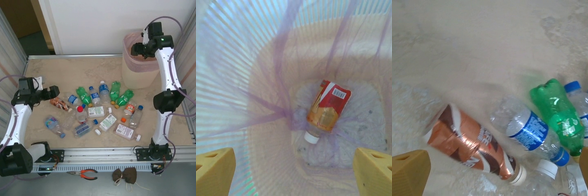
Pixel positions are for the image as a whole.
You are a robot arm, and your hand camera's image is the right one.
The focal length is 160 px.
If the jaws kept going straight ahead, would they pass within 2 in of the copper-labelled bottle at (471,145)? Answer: No
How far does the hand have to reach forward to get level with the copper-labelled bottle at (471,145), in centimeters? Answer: 8.0 cm
